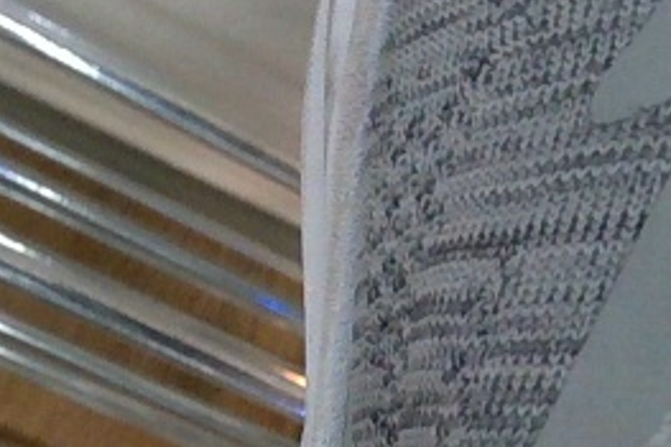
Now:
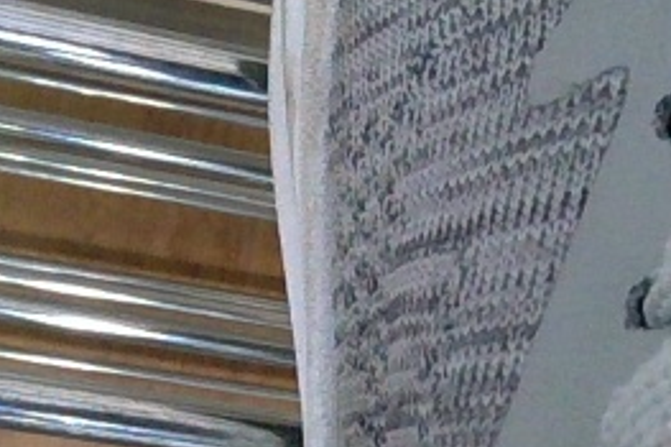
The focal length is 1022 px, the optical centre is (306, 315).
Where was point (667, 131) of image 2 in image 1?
moved
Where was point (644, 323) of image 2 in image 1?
moved
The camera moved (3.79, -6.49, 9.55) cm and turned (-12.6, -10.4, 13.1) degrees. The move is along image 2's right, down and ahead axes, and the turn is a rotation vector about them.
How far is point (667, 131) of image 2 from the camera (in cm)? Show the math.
Match in image 1: it moved, so can't triangulate
Estimated depth ≈ 7.1 cm
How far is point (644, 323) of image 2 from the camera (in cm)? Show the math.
Match in image 1: it moved, so can't triangulate
Estimated depth ≈ 6.9 cm
